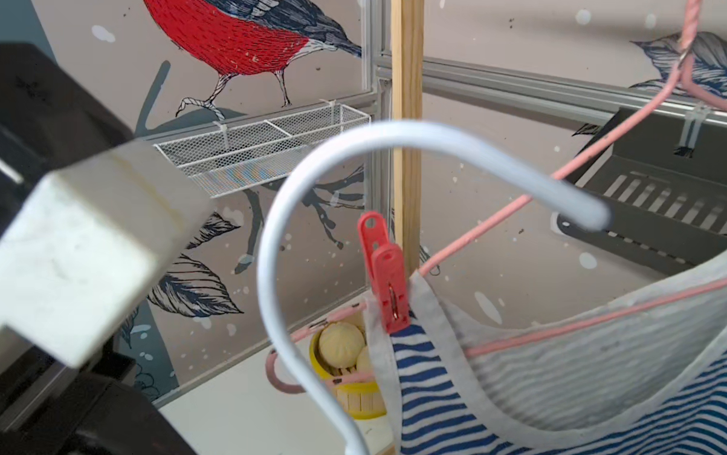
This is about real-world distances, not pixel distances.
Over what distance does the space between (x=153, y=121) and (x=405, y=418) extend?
0.51m

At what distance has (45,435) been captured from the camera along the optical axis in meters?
0.10

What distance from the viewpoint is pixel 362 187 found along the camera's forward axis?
83.7cm

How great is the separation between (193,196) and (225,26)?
0.57m

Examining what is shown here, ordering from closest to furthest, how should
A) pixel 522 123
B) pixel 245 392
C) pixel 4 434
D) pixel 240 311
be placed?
pixel 4 434 → pixel 522 123 → pixel 245 392 → pixel 240 311

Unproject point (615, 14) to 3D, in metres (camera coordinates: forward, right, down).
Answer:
(0.476, 0.279, -0.220)

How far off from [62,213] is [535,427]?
270 millimetres

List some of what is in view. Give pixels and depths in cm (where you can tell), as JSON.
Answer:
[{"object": "pink hanger", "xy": [485, 230]}, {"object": "red clothespin", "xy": [387, 280], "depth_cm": 17.0}]

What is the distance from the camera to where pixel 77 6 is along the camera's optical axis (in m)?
0.46

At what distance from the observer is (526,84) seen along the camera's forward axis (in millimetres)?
524

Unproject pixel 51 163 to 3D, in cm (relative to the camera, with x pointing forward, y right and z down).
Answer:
(6.1, -4.8, -0.9)

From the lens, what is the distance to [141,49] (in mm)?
509

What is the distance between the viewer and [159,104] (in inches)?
21.41

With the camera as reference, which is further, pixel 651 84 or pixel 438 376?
pixel 651 84

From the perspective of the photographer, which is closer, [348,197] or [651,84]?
[651,84]

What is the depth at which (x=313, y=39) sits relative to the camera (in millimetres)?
656

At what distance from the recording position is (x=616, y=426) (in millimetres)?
273

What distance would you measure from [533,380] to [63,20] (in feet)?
1.87
